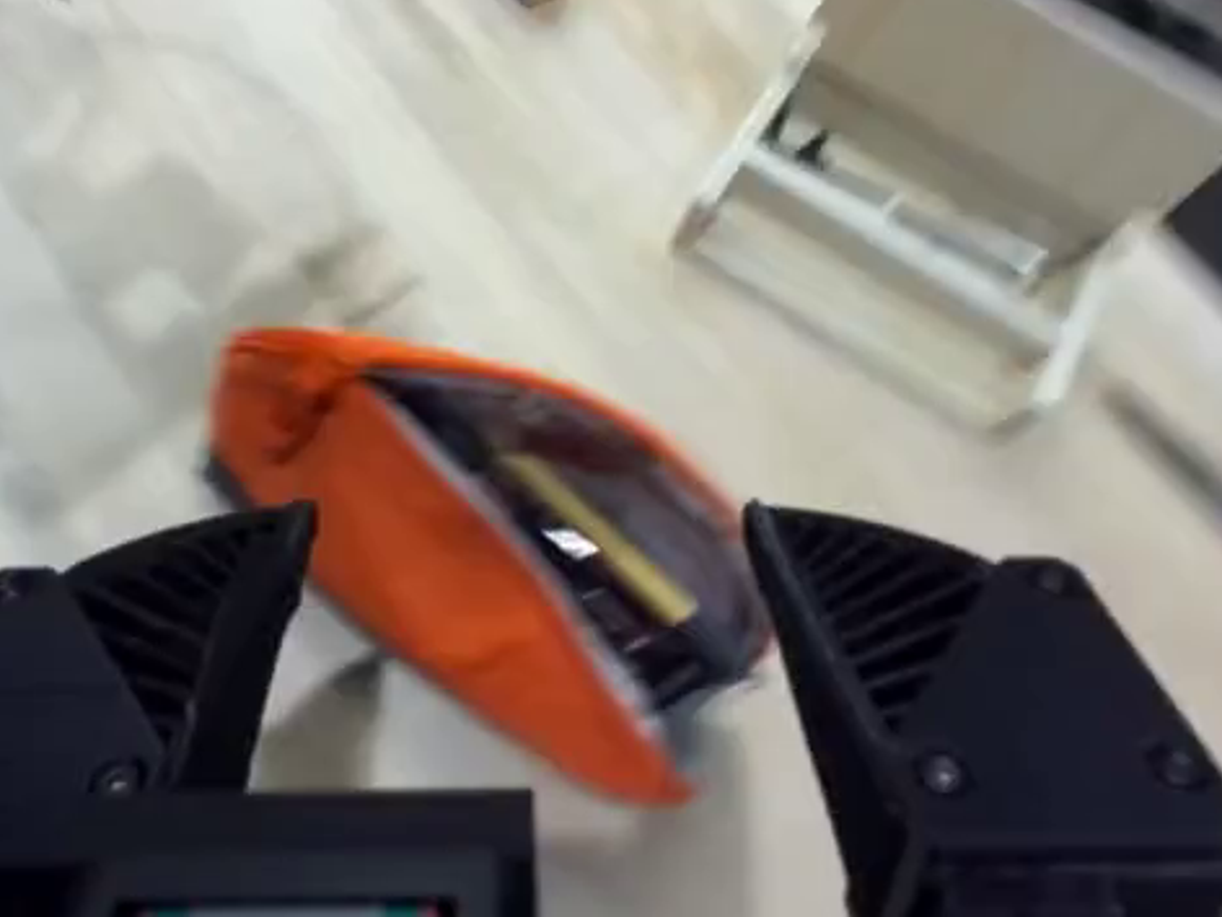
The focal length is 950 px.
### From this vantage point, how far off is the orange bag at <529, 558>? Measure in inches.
About 12.2 in from the camera.

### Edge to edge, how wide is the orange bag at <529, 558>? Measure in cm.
12.0 cm or so.

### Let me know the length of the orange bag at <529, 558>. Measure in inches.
I'd put the orange bag at <529, 558> at 8.6 in.

